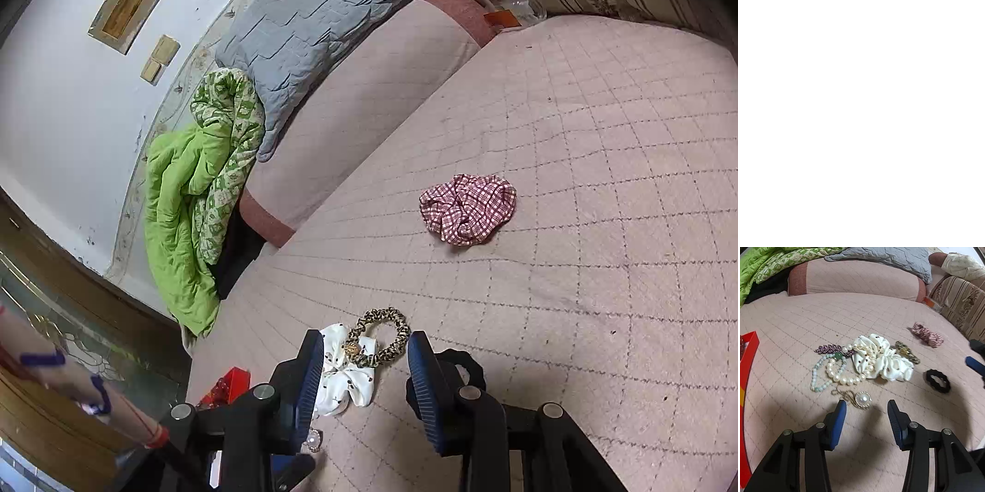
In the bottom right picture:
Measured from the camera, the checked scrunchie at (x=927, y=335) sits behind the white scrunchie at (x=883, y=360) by 90 millimetres.
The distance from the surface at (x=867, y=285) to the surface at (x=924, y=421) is 593 millimetres.
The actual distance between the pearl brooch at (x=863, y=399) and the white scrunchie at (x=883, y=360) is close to 60 millimetres.
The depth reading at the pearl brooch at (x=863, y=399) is 143 millimetres.
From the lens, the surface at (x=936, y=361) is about 229 millimetres away.
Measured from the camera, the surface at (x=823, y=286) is 406 millimetres away.
